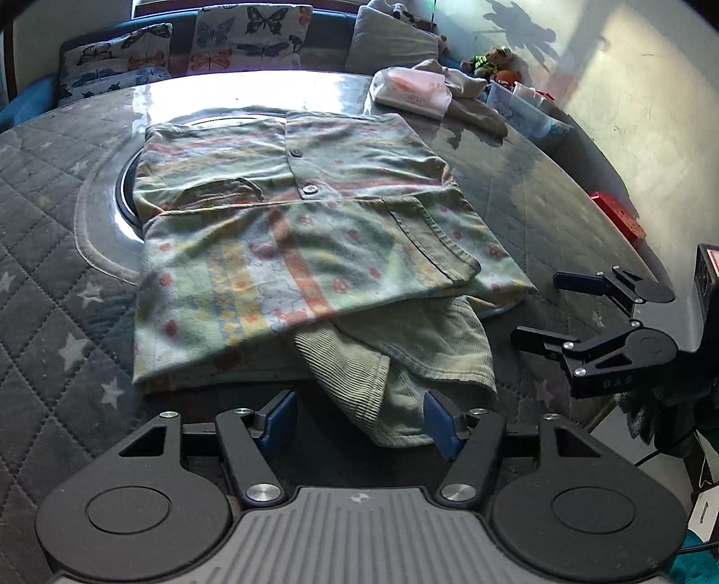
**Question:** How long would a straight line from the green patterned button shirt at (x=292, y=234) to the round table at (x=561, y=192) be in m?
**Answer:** approximately 0.467 m

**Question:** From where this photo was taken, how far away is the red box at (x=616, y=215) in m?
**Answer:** approximately 1.039 m

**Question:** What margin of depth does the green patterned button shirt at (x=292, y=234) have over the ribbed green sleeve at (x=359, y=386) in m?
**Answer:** approximately 0.062 m

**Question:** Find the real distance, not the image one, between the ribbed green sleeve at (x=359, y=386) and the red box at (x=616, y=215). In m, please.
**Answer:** approximately 1.442 m

